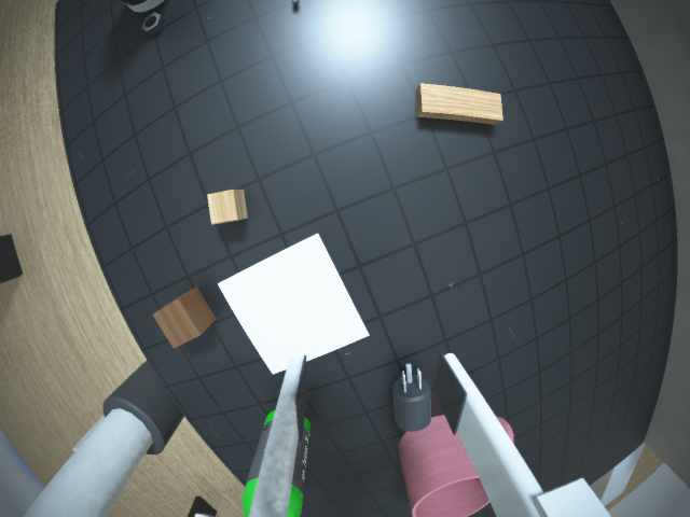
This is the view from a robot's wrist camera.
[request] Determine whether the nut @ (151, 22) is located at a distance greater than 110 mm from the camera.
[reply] Yes
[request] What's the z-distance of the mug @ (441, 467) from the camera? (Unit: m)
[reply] 0.200
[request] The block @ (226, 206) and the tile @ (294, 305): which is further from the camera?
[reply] tile
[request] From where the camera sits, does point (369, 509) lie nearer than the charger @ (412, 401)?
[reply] No
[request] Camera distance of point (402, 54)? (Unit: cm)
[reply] 19.7
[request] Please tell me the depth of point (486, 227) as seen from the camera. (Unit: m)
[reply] 0.227
